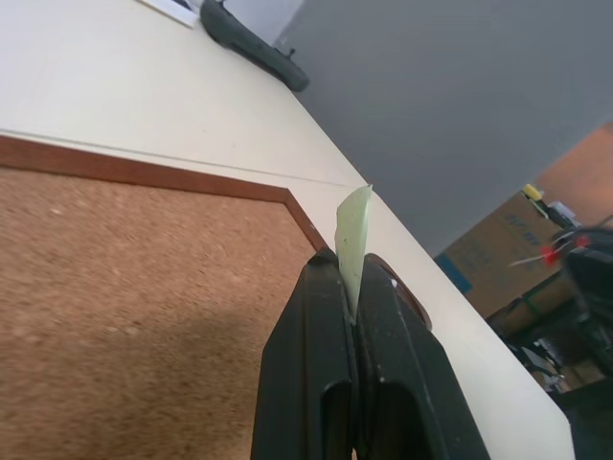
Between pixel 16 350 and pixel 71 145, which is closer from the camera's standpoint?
pixel 16 350

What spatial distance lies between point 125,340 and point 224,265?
0.238 ft

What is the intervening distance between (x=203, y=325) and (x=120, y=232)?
0.181 feet

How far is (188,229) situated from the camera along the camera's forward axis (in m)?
0.197

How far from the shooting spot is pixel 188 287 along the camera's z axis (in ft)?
0.554

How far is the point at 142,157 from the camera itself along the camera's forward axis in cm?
23.3

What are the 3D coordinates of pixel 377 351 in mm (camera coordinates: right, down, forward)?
(11, 19, 62)

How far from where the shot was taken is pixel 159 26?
0.433 metres

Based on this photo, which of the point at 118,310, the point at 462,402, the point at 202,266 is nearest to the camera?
the point at 462,402

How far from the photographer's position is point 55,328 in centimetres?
11.8

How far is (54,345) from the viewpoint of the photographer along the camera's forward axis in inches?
4.49

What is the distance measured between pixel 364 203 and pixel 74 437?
10.1 cm

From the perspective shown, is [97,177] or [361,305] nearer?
[361,305]

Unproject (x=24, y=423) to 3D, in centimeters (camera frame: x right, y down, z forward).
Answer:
(-7.4, 4.9, 9.7)

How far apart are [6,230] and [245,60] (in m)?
0.580

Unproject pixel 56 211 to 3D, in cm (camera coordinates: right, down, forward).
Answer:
(-10.0, -0.9, 14.8)

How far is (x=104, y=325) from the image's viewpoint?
12.9cm

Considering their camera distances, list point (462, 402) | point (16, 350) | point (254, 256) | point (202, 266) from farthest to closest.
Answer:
point (254, 256) → point (202, 266) → point (16, 350) → point (462, 402)

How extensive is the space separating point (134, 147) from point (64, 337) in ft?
0.492

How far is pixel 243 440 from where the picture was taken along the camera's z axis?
5.36 inches

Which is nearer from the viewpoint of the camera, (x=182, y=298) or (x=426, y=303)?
(x=182, y=298)

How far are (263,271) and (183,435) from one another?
4.22 inches

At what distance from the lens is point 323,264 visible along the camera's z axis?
0.269 ft
